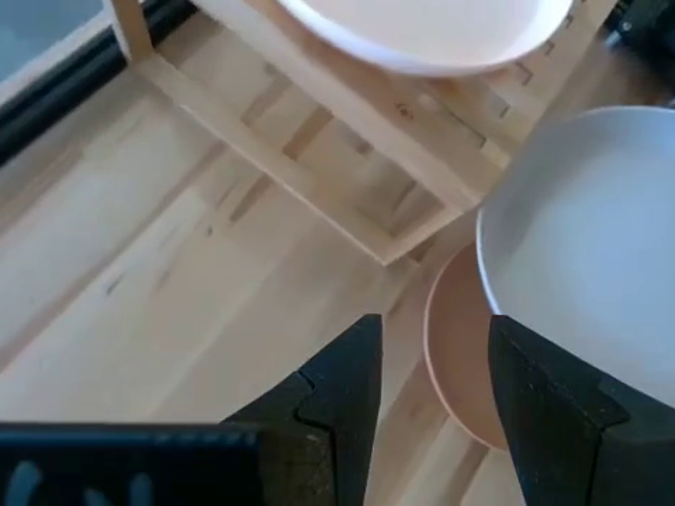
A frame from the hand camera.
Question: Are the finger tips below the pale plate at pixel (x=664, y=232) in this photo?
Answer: Yes.

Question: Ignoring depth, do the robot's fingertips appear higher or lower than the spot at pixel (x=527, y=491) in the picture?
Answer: The robot's fingertips are higher in the picture.

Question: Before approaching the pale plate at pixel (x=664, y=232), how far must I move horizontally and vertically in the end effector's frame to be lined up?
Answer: Go 17.9 cm right and 3.9 cm down.

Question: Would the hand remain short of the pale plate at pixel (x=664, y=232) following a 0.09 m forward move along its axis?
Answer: Yes

